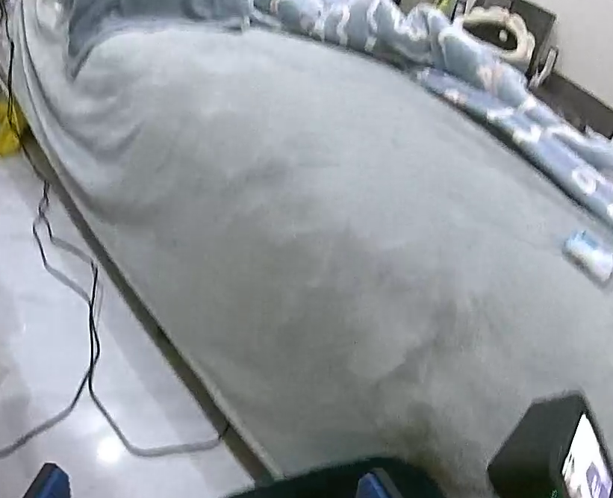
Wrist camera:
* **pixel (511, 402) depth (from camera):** 29 cm
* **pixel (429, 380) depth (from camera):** 33 cm
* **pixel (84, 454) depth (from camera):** 52 cm
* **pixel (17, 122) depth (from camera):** 105 cm
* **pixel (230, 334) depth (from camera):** 50 cm
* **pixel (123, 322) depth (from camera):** 73 cm
